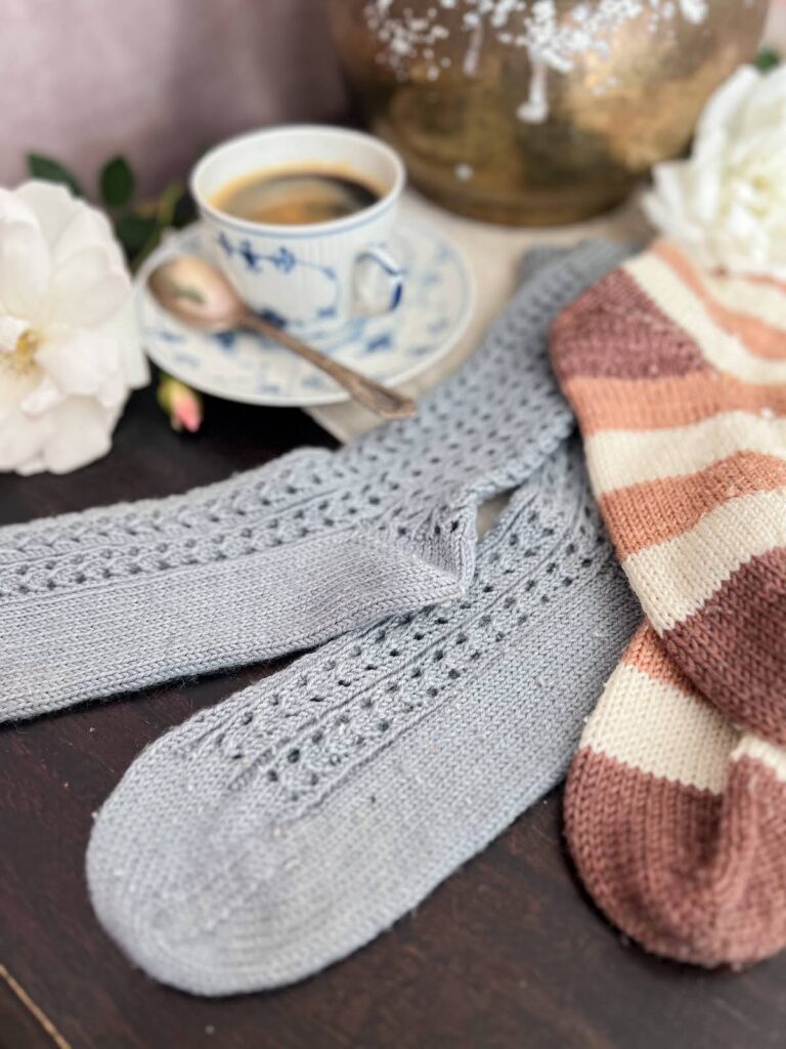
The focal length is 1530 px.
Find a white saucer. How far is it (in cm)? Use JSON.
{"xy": [350, 346], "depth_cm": 59.8}
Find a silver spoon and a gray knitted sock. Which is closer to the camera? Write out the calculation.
Silver spoon: at (229, 311), depth ≈ 59.5 cm
Gray knitted sock: at (363, 763), depth ≈ 46.1 cm
Depths: 46.1 < 59.5
Answer: gray knitted sock
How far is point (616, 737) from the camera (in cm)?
46.0
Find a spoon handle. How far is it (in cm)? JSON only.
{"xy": [340, 373], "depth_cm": 56.5}
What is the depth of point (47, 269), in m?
0.53
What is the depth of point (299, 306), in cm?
58.6
